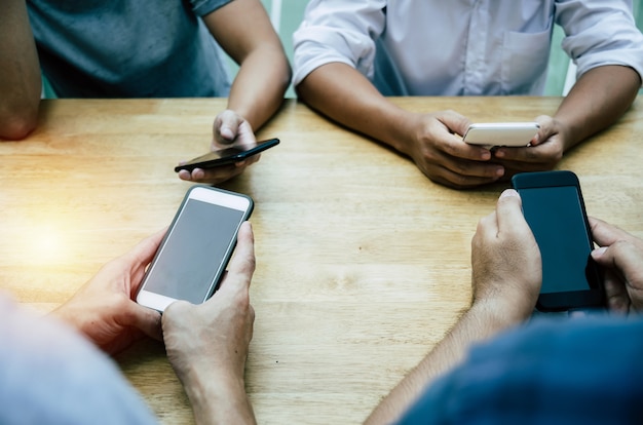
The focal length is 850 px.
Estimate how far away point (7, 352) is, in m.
0.479
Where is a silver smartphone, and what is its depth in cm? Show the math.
Pixel: (195, 247)
Endpoints: (155, 309), (232, 192)
Size in pixels = sqrt((232 - 155)^2 + (309 - 192)^2) = 140 px
Actual size ≈ 13.0 cm
Distance = focal length * actual size / size in pixels = 850 * 13.0 / 140 = 78.9 cm
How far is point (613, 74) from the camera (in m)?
0.978
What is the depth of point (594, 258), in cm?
76.4
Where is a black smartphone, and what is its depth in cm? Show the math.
Pixel: (561, 240)
Endpoints: (543, 171), (578, 308)
Size in pixels = sqrt((578 - 543)^2 + (308 - 171)^2) = 141 px
Actual size ≈ 13.0 cm
Distance = focal length * actual size / size in pixels = 850 * 13.0 / 141 = 78.4 cm
